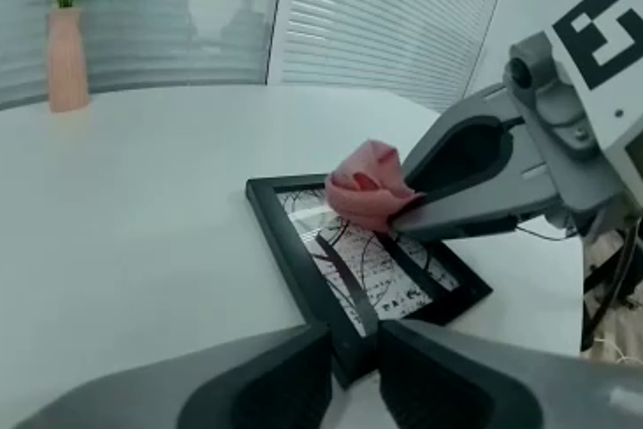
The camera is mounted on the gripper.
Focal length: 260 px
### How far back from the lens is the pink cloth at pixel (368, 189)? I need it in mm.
Approximately 155 mm.

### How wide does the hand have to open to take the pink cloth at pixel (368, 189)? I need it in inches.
Approximately 1.9 in.

